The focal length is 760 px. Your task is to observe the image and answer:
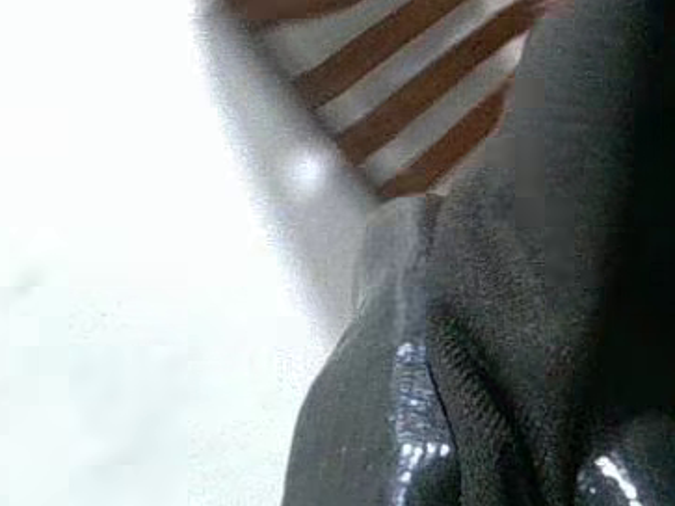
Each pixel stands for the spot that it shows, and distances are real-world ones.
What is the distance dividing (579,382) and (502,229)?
0.050ft

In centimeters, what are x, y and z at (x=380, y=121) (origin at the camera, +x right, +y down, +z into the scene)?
(5.2, -15.8, 90.4)

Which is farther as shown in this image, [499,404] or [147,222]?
[147,222]

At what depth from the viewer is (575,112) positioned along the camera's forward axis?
0.223 feet

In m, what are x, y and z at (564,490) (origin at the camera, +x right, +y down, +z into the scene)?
(0.018, 0.019, 0.060)

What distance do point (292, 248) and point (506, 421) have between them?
0.889 metres

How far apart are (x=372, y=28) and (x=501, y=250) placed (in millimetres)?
861

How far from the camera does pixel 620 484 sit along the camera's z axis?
0.190ft

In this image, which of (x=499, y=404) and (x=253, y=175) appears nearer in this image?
(x=499, y=404)

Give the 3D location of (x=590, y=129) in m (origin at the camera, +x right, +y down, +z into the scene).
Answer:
(0.023, -0.011, 0.067)

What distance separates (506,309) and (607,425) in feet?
0.041

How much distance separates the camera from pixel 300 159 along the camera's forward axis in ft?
3.036

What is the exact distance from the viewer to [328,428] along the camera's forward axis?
0.064 metres

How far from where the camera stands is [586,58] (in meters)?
0.068

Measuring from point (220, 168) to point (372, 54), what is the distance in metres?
0.222

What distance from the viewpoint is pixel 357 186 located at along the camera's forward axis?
37.87 inches

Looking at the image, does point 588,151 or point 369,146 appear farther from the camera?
point 369,146

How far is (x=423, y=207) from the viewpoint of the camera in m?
0.076

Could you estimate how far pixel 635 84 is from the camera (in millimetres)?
67

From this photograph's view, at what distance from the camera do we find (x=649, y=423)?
59 mm
